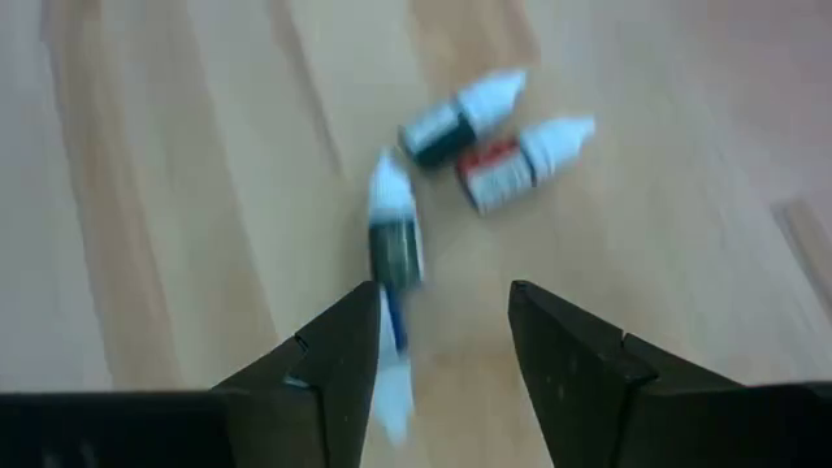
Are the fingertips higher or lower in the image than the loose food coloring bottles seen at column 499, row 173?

The fingertips are lower in the image.

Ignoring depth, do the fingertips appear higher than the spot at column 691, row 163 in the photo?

No.

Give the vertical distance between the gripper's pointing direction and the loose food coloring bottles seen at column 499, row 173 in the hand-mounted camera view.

Looks like 2.5 cm up.

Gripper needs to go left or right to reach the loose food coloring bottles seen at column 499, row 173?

Hmm, right.

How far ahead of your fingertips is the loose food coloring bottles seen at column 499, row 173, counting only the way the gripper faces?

4.1 cm in the pointing direction.

